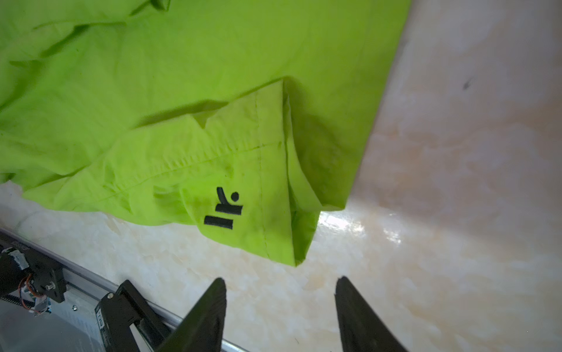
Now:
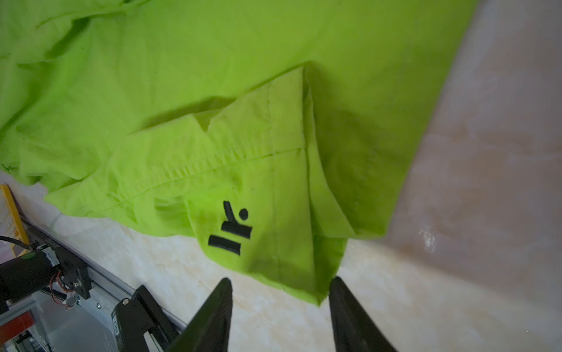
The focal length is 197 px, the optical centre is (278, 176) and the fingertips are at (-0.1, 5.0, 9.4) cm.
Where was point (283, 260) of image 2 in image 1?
[267, 230]
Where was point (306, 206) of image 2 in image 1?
[285, 186]
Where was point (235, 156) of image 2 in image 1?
[228, 149]
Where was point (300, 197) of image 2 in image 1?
[281, 179]
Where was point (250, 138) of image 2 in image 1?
[241, 134]
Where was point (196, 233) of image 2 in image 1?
[192, 215]
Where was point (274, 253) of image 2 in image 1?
[260, 225]
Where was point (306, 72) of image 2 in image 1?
[285, 84]
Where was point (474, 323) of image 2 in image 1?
[410, 274]
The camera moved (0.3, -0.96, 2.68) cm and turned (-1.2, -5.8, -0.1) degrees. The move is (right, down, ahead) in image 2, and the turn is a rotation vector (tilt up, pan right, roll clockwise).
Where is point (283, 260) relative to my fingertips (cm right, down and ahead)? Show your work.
Same point in image 1: (267, 230)
Lens distortion: small
Corrected for the turn = (267, 230) rotated by (1.2, 5.8, 0.1) degrees = (287, 226)
Shift in y = 226 - 260 = -34 px
Pixels from centre = 226 - 176 = 50 px
Depth = (focal length * move down - pixels from centre * move ahead) / shift = (197 * (-0.96) - 50 * 2.68) / (-34) = (-189.12 - 134) / (-34) = -323.12 / (-34) = 9.5 cm
Right of the camera ~ 0.2 cm
Down from the camera ~ 3.8 cm
Offset = (right, down, depth) - fingertips = (0.2, 3.8, 9.5) - (-0.1, 5.0, 9.4) = (0.3, -1.2, 0.1) cm
Would the fingertips close on that exact spot? maybe
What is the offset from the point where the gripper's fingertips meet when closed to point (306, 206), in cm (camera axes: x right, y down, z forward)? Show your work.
Same point in image 1: (285, 186)
Lens distortion: small
Corrected for the turn = (285, 186) rotated by (1.2, 5.8, 0.1) degrees = (305, 182)
Shift in y = 182 - 206 = -24 px
Pixels from centre = 182 - 176 = 6 px
Depth = (focal length * move down - pixels from centre * move ahead) / shift = (197 * (-0.96) - 6 * 2.68) / (-24) = (-189.12 - 16.08) / (-24) = -205.2 / (-24) = 8.5 cm
Right of the camera = (x - centre x) * depth / focal length = (306 - 278) * 8.5 / 197 = 1.2 cm
Down from the camera = (y - centre y) * depth / focal length = (206 - 176) * 8.5 / 197 = 1.3 cm
Offset = (right, down, depth) - fingertips = (1.2, 1.3, 8.5) - (-0.1, 5.0, 9.4) = (1.3, -3.7, -0.9) cm
Would the fingertips close on that exact spot? no
